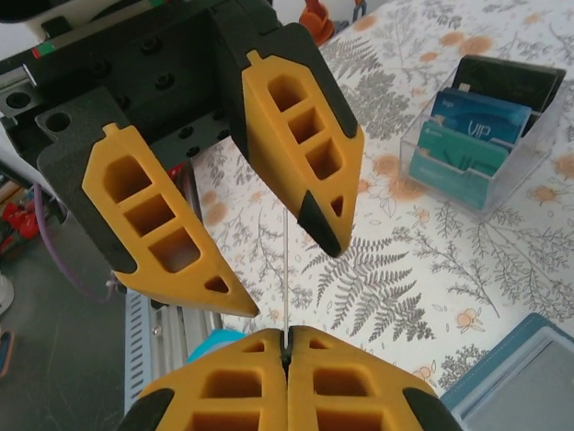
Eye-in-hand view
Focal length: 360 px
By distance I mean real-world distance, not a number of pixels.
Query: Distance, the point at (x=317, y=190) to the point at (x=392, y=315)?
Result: 249 millimeters
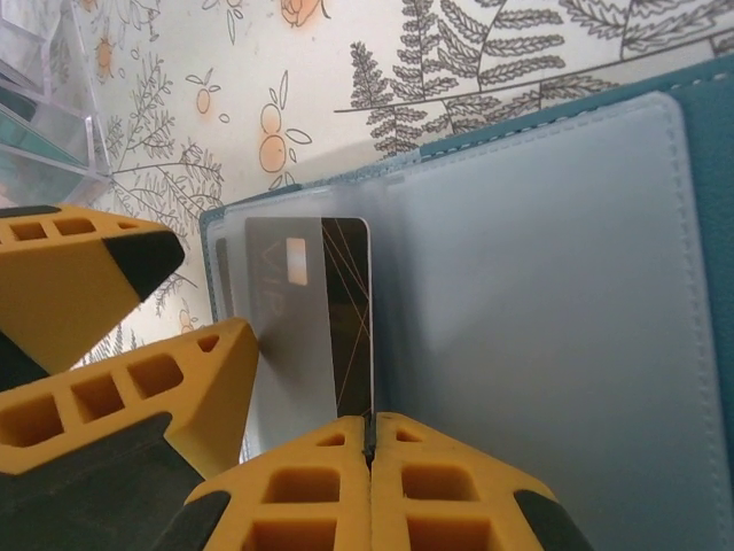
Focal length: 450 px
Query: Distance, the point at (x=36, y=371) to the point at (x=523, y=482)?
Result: 151 millimeters
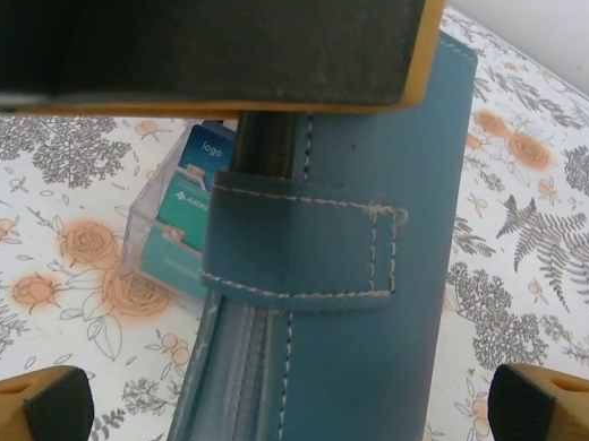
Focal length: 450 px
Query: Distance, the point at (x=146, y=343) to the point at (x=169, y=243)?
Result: 56 millimeters
